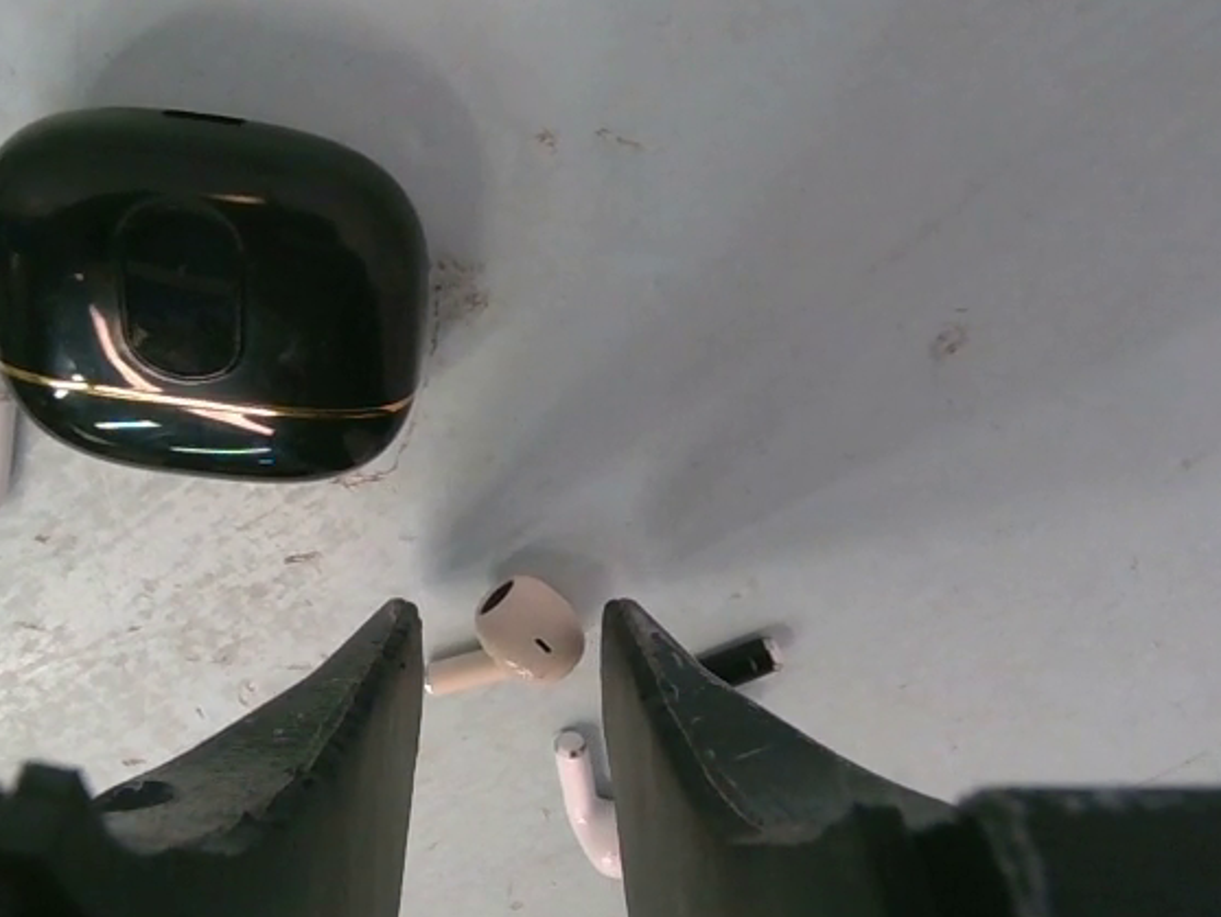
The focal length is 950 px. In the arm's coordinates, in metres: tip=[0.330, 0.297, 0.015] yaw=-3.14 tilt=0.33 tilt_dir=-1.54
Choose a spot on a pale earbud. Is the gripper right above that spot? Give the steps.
Pale earbud: at (532, 637)
Where the gripper would land: (506, 606)
Offset right in the picture: about 0.005 m
Offset up in the picture: about -0.005 m
Picture right, in the arm's axes = (cos(yaw), sin(yaw)) = (cos(-3.14), sin(-3.14)) = (-1.000, -0.002)
Picture up, in the arm's axes = (-sin(yaw), cos(yaw)) = (0.002, -1.000)
Move = offset right * picture right + offset up * picture up = 0.005 * (-1.000, -0.002) + (-0.005) * (0.002, -1.000) = (-0.005, 0.005) m
Target = tip + move = (0.330, 0.297) + (-0.005, 0.005) = (0.325, 0.302) m
Length of the move = sqrt((-0.005)^2 + 0.005^2) = 0.007 m
Lined up (within 0.02 m)? 0.007 < 0.02, so yes
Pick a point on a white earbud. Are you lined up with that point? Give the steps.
White earbud: at (589, 808)
Where the gripper would land: (506, 606)
Offset right in the picture: about 0.015 m
Offset up in the picture: about -0.051 m
Picture right, in the arm's axes = (cos(yaw), sin(yaw)) = (cos(-3.14), sin(-3.14)) = (-1.000, -0.002)
Picture up, in the arm's axes = (-sin(yaw), cos(yaw)) = (0.002, -1.000)
Move = offset right * picture right + offset up * picture up = 0.015 * (-1.000, -0.002) + (-0.051) * (0.002, -1.000) = (-0.015, 0.051) m
Target = tip + move = (0.330, 0.297) + (-0.015, 0.051) = (0.315, 0.348) m
Length of the move = sqrt((-0.015)^2 + 0.051^2) = 0.053 m
Lined up (within 0.02 m)? 0.053 >= 0.02, so no
